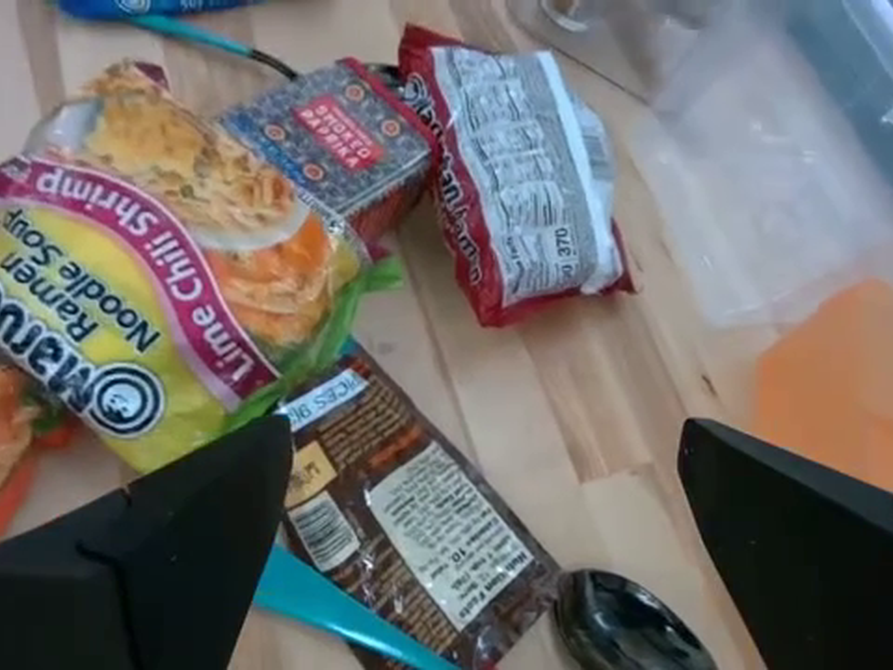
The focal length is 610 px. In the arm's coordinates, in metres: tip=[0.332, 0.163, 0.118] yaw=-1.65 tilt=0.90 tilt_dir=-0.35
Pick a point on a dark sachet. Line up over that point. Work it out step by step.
Dark sachet: pixel (393, 512)
Where the gripper would land: (350, 548)
Offset right in the image: about 0.015 m
Offset up in the image: about 0.014 m
Image right, in the arm's axes = (cos(yaw), sin(yaw)) = (cos(-1.65), sin(-1.65)) = (-0.079, -0.997)
Image up, in the arm's axes = (-sin(yaw), cos(yaw)) = (0.997, -0.079)
Move = offset right * image right + offset up * image up = 0.015 * (-0.079, -0.997) + 0.014 * (0.997, -0.079) = (0.013, -0.016) m
New position = tip + move = (0.332, 0.163) + (0.013, -0.016) = (0.345, 0.147) m
Length of the move = sqrt(0.013^2 + (-0.016)^2) = 0.021 m
Lined up before moving (within 0.02 m)? 0.021 >= 0.02, so no
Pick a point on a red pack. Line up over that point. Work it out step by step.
Red pack: pixel (516, 168)
Where the gripper would land: (350, 548)
Offset right in the image: about 0.054 m
Offset up in the image: about 0.156 m
Image right, in the arm's axes = (cos(yaw), sin(yaw)) = (cos(-1.65), sin(-1.65)) = (-0.079, -0.997)
Image up, in the arm's axes = (-sin(yaw), cos(yaw)) = (0.997, -0.079)
Move = offset right * image right + offset up * image up = 0.054 * (-0.079, -0.997) + 0.156 * (0.997, -0.079) = (0.151, -0.066) m
New position = tip + move = (0.332, 0.163) + (0.151, -0.066) = (0.483, 0.097) m
Length of the move = sqrt(0.151^2 + (-0.066)^2) = 0.165 m
Lined up before moving (within 0.02 m)? 0.165 >= 0.02, so no
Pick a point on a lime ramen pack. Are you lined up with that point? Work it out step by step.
Lime ramen pack: pixel (134, 280)
Where the gripper would land: (350, 548)
Offset right in the image: about -0.082 m
Offset up in the image: about 0.070 m
Image right, in the arm's axes = (cos(yaw), sin(yaw)) = (cos(-1.65), sin(-1.65)) = (-0.079, -0.997)
Image up, in the arm's axes = (-sin(yaw), cos(yaw)) = (0.997, -0.079)
Move = offset right * image right + offset up * image up = -0.082 * (-0.079, -0.997) + 0.070 * (0.997, -0.079) = (0.076, 0.076) m
New position = tip + move = (0.332, 0.163) + (0.076, 0.076) = (0.408, 0.239) m
Length of the move = sqrt(0.076^2 + 0.076^2) = 0.107 m
Lined up (within 0.02 m)? 0.107 >= 0.02, so no
